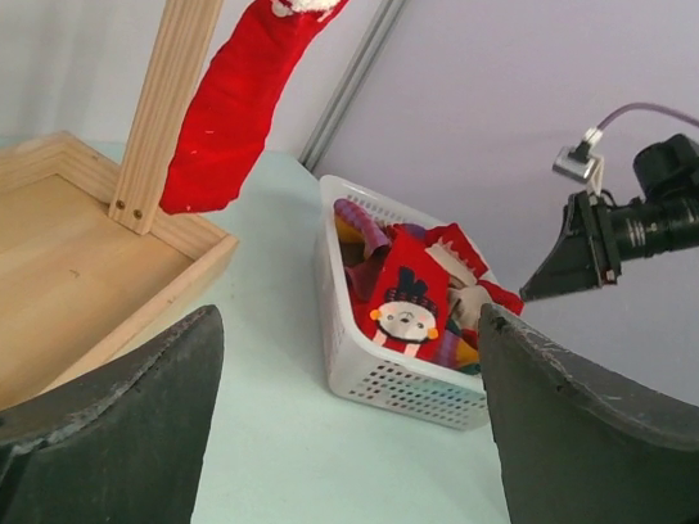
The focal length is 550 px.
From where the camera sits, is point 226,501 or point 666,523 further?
point 226,501

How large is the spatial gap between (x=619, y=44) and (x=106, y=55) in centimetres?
67.4

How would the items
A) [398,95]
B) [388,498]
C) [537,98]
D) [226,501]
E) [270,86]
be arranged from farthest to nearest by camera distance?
[398,95] > [537,98] > [388,498] > [226,501] > [270,86]

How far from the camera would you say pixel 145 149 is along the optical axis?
572mm

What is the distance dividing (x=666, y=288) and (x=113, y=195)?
2.349 feet

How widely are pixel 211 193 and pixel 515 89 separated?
2.028 feet

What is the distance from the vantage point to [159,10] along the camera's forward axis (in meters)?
0.669

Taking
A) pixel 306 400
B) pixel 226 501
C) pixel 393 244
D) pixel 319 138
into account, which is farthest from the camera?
pixel 319 138

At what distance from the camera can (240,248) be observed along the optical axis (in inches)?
27.89

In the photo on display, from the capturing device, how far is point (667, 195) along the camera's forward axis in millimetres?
529

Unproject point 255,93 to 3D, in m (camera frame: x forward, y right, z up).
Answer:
(0.339, -0.058, 0.104)

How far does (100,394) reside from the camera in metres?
0.088

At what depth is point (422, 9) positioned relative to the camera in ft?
2.985

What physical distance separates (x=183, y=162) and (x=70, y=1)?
0.357 meters

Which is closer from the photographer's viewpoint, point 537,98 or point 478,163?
point 537,98

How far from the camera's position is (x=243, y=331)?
23.20 inches

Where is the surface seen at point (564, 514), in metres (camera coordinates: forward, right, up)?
(0.089, 0.035, -0.041)

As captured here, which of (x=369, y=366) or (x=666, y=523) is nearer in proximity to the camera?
(x=666, y=523)

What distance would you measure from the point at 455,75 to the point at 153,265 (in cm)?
57.6

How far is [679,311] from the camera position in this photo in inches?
29.25

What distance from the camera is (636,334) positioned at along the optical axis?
0.779m

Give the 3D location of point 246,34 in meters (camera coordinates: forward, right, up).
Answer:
(0.327, -0.062, 0.137)

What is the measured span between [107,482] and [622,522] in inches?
2.79
